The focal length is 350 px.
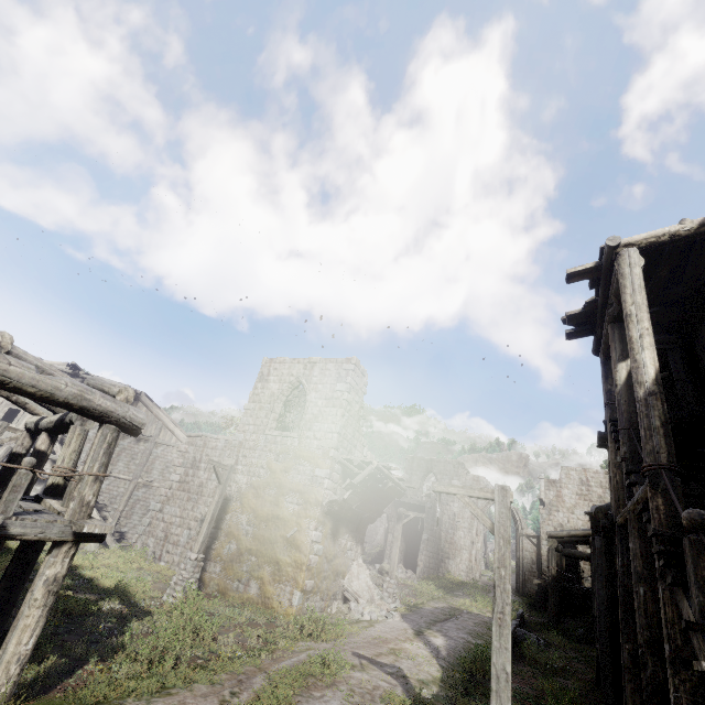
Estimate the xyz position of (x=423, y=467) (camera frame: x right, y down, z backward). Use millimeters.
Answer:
(7685, 12450, -38125)

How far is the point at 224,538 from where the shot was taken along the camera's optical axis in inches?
622

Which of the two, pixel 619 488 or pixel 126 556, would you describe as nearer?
pixel 619 488

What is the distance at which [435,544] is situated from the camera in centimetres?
3212

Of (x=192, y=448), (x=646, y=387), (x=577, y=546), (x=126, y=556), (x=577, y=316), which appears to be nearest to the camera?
(x=646, y=387)

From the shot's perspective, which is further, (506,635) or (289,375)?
(289,375)

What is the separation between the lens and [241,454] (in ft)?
58.6

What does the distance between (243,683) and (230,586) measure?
26.1 feet

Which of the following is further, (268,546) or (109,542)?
(109,542)

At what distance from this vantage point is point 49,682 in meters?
6.70

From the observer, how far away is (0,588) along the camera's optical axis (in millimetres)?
7215

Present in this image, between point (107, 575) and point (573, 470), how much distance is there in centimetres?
3532

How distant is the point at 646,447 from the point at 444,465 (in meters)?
33.2

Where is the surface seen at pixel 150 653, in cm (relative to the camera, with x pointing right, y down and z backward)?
(-470, 700, -819)

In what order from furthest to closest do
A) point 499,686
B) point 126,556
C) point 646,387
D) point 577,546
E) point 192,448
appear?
point 577,546 → point 192,448 → point 126,556 → point 646,387 → point 499,686

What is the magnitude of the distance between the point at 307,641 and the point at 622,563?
929 cm

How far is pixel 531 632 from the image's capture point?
18453mm

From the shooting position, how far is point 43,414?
11.8m

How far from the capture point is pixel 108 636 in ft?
31.4

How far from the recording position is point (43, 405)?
10.2 meters

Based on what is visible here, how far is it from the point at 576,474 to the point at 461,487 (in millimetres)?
31950

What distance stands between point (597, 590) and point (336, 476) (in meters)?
10.00

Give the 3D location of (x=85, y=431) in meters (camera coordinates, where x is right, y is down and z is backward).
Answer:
(-6.77, 2.00, -8.93)
